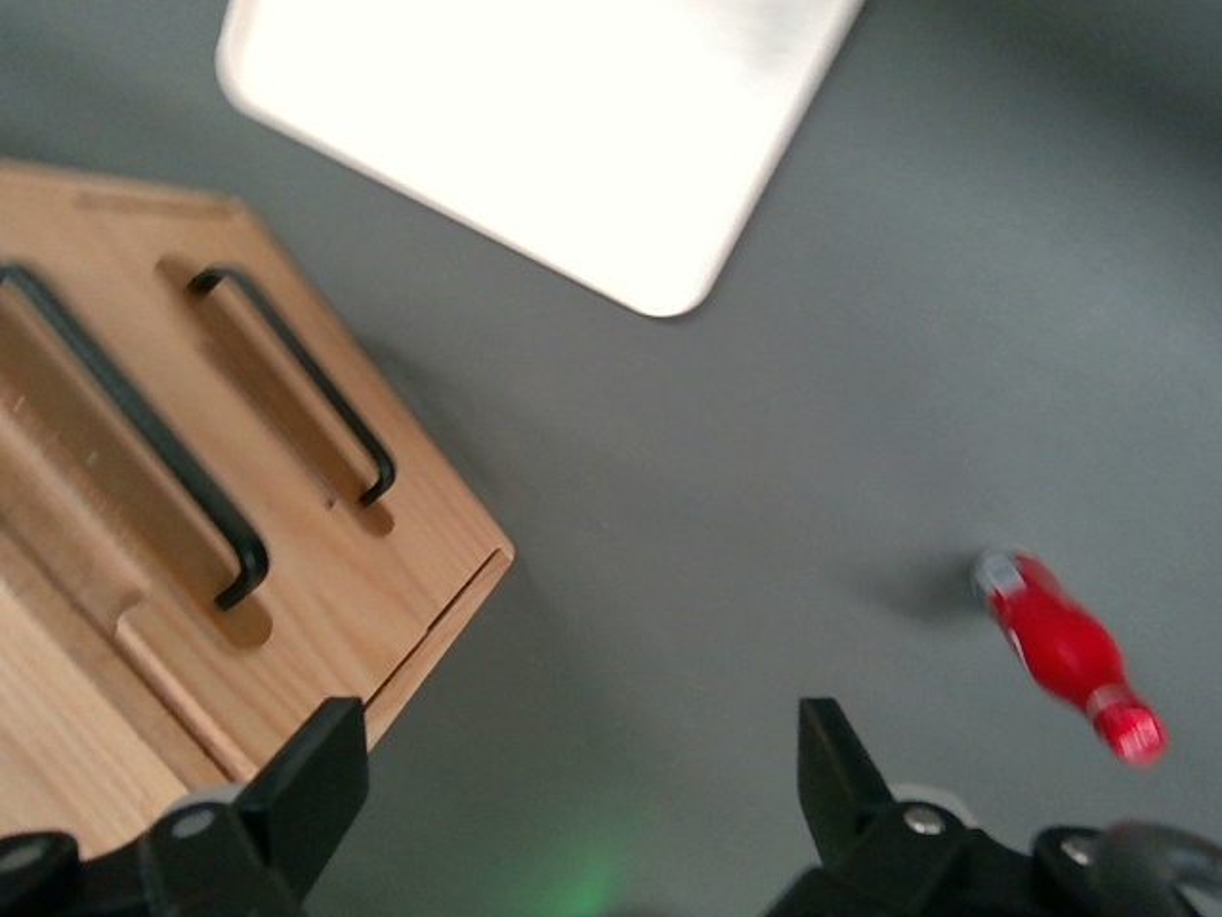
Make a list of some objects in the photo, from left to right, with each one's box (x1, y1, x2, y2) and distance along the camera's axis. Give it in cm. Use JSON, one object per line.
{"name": "wooden drawer cabinet", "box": [0, 162, 512, 852], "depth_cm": 27.0}
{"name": "white tray", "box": [218, 0, 861, 317], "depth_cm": 50.4}
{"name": "red bottle", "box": [974, 550, 1167, 766], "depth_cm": 43.2}

